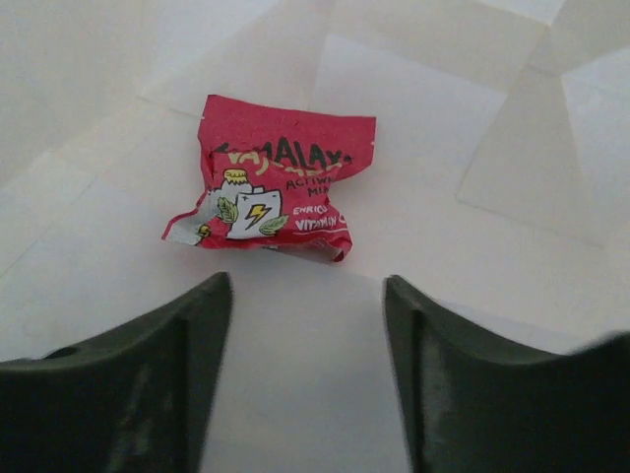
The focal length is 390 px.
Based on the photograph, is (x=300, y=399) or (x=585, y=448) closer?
(x=585, y=448)

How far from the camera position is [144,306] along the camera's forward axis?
0.143m

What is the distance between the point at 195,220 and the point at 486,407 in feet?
0.411

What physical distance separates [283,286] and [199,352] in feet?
0.198

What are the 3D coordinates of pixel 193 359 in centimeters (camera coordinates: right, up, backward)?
(-3.3, -3.2, -10.0)

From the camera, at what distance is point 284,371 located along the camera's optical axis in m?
0.141

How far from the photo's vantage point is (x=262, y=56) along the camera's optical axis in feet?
0.834

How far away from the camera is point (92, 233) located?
0.156 metres

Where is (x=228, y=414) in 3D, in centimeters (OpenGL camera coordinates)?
(-3.1, -6.0, -12.9)

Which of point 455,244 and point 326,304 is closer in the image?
point 326,304

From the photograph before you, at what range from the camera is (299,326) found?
0.152m

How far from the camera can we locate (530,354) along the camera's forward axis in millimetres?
70

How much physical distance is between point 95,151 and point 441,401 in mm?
181

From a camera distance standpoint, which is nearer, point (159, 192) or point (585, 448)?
point (585, 448)

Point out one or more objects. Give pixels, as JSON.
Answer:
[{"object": "red snack packet", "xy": [277, 177]}]

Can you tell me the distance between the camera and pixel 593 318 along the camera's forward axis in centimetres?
18.8

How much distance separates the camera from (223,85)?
0.758ft

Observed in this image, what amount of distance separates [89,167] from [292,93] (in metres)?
0.123
